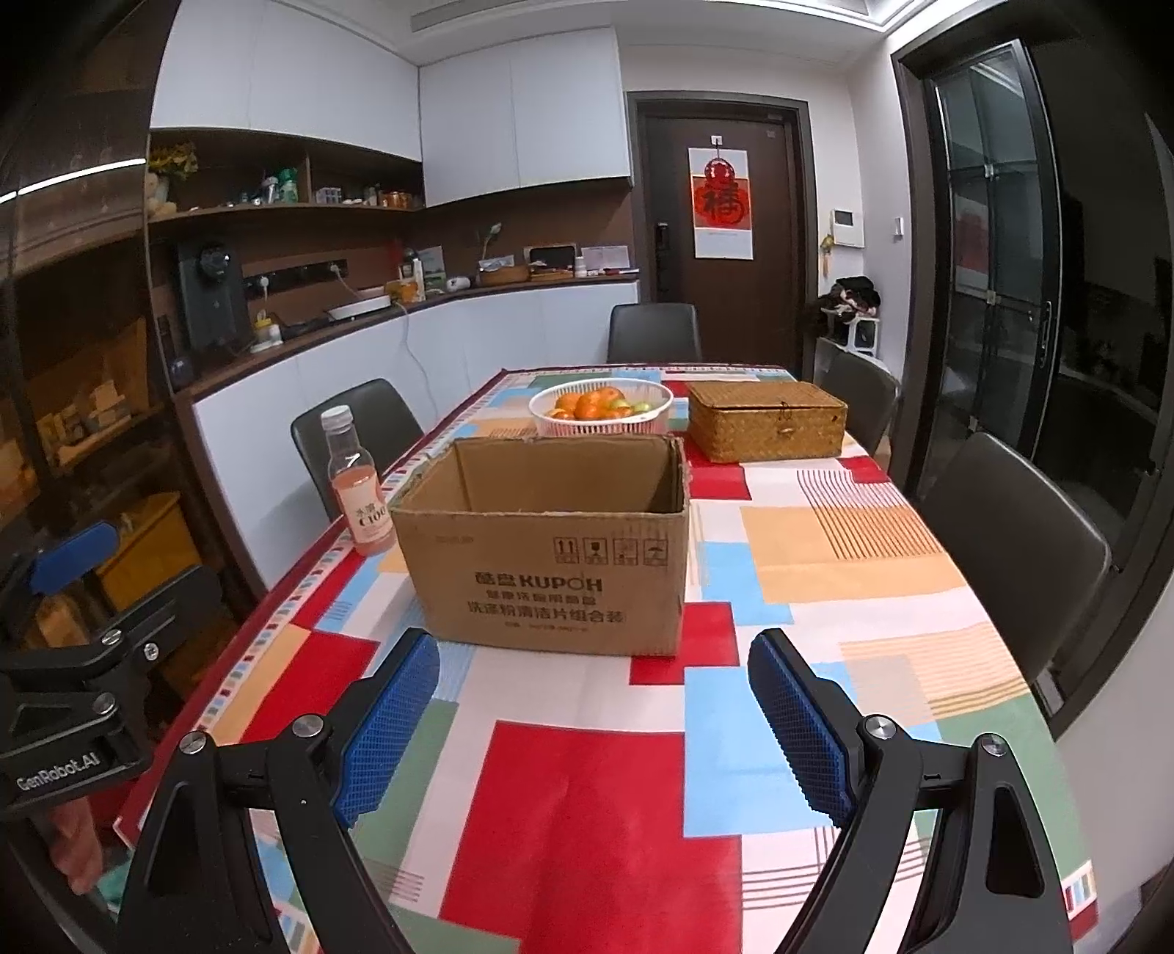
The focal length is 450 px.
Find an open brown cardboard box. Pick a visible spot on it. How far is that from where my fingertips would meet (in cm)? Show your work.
Where the fingertips would meet: pixel (597, 630), depth: about 12.9 cm
Open brown cardboard box: pixel (547, 544), depth: about 32.9 cm
Forward = object depth - fingertip depth = 32.9 - 12.9 = 20.0 cm
Right of the fingertips: about -3.5 cm
Down from the fingertips: about -0.8 cm
Straight-line distance = sqrt(forward^2 + right^2 + down^2) = sqrt(20.0^2 + (-3.5)^2 + (-0.8)^2) = 20.3 cm
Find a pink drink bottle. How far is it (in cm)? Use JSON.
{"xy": [356, 489], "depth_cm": 51.0}
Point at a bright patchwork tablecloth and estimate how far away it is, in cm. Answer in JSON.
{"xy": [588, 800], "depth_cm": 27.2}
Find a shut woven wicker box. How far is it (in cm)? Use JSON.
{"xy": [767, 419], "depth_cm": 67.1}
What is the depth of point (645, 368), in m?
1.28
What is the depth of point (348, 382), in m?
1.30
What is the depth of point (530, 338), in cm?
212.9
